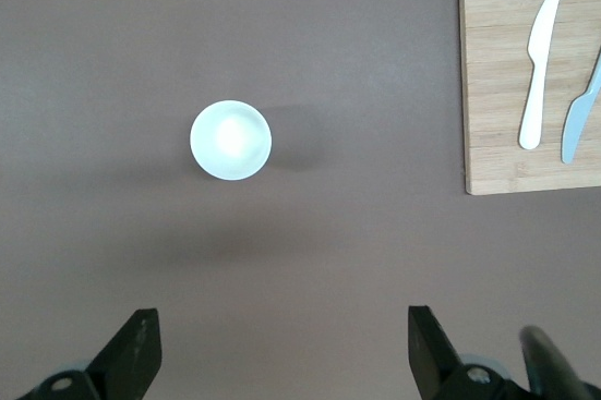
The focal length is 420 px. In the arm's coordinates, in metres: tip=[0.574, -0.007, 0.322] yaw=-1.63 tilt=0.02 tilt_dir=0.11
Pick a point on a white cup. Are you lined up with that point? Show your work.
White cup: pixel (229, 133)
Going straight down, the gripper lands at: (300, 184)
Error right in the picture ≈ -0.072 m
Error up in the picture ≈ 0.061 m
Picture right, in the arm's axes = (cos(yaw), sin(yaw)) = (cos(-1.63), sin(-1.63)) = (-0.059, -0.998)
Picture up, in the arm's axes = (-sin(yaw), cos(yaw)) = (0.998, -0.059)
Move = error right · picture right + error up · picture up = -0.072 · (-0.059, -0.998) + 0.061 · (0.998, -0.059) = (0.065, 0.068) m
New position = tip + move = (0.574, -0.007) + (0.065, 0.068) = (0.639, 0.061) m
Length of the move = √(0.065² + 0.068²) = 0.094 m
Lined up (within 0.02 m)? 0.094 ≥ 0.02, so no
